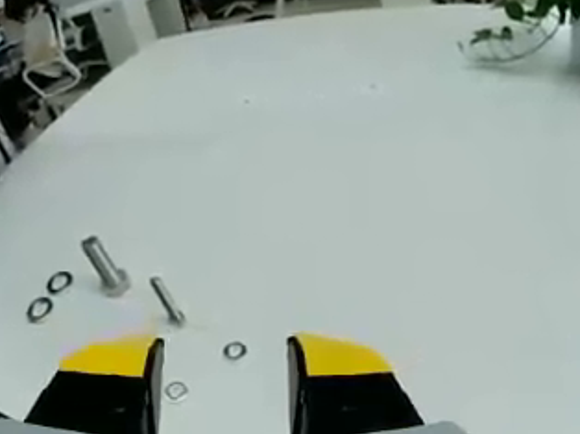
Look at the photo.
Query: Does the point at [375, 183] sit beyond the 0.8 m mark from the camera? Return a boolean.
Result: false
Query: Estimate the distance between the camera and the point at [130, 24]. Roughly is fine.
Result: approximately 3.02 m
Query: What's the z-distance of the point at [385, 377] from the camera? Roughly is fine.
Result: approximately 0.09 m
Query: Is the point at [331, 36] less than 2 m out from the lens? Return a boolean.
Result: true
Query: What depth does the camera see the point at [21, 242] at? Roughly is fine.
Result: approximately 0.45 m
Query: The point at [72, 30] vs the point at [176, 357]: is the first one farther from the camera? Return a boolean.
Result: true
